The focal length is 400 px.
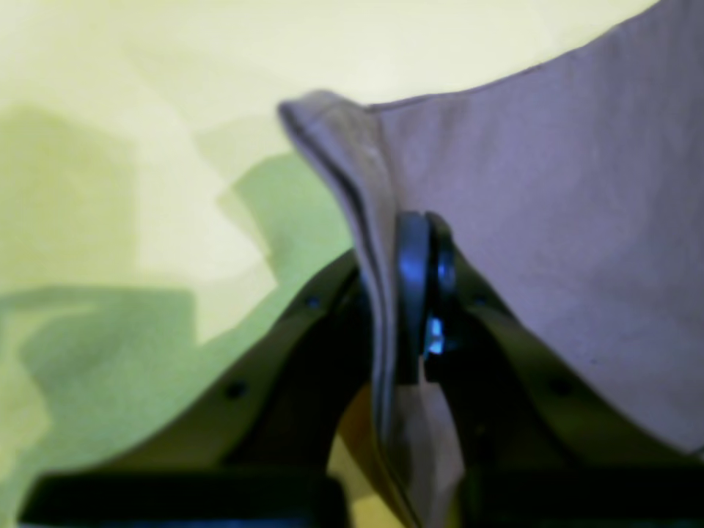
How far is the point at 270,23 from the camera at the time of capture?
5.30 inches

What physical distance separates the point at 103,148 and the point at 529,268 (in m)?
0.160

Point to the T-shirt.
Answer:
(619, 221)

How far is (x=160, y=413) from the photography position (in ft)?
0.393

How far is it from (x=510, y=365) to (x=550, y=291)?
0.401ft

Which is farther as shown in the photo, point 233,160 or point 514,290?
point 514,290

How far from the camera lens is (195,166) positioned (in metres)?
0.125

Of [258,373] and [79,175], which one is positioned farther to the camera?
[79,175]

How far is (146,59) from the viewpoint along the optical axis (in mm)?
122

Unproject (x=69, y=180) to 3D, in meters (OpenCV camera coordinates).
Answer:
(-0.075, -0.022, 0.115)

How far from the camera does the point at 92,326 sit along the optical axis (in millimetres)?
116

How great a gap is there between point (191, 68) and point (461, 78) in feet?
0.336

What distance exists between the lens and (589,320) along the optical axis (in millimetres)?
176

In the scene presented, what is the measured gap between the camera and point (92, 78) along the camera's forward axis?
0.118 metres

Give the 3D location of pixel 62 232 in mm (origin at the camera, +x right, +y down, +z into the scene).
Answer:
(-76, -8, 114)

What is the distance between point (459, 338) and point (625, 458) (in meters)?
0.044

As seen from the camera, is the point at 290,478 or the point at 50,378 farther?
the point at 50,378

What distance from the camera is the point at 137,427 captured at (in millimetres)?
118
